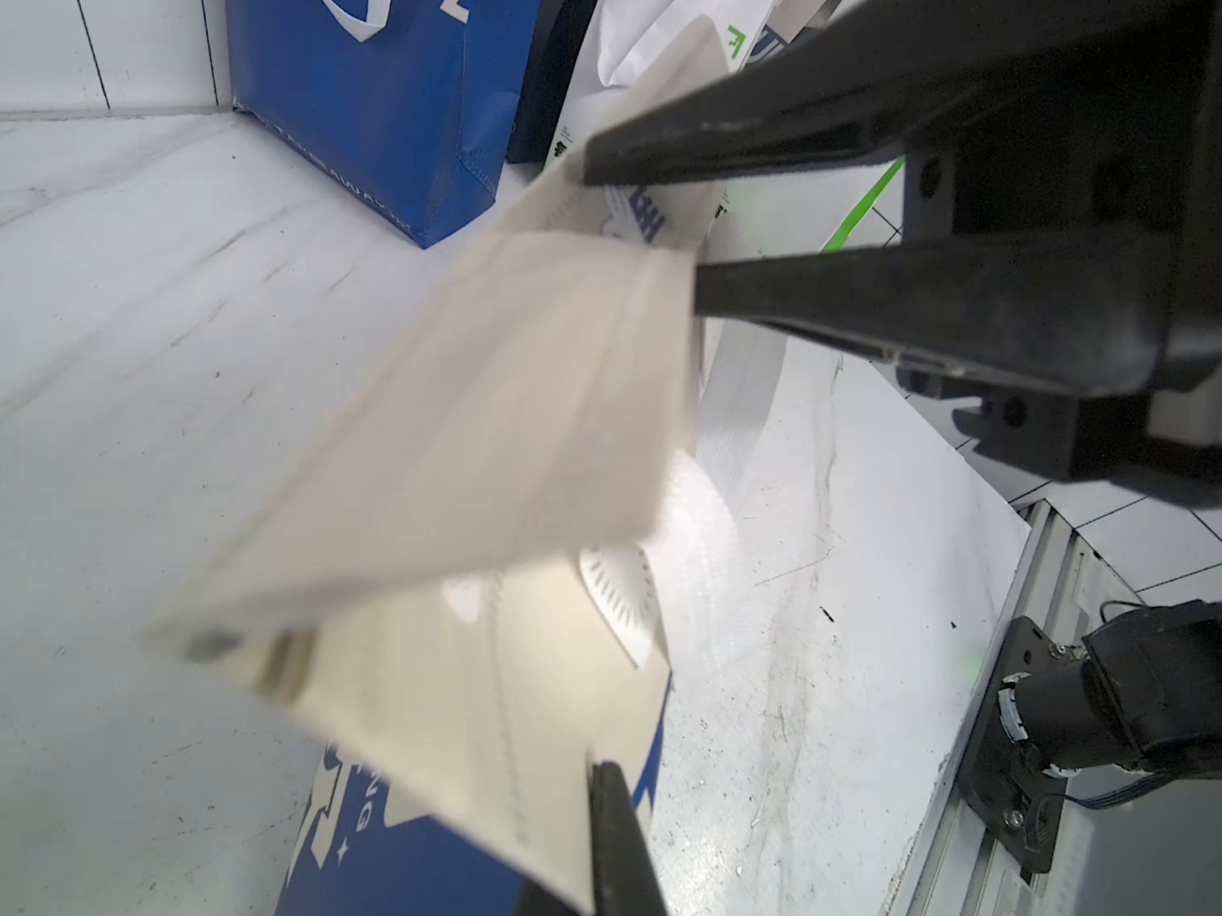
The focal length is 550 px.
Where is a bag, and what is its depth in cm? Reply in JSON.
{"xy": [384, 78], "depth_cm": 35.6}
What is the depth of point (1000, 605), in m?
0.518
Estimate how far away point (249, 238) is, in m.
0.405
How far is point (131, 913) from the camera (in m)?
0.204
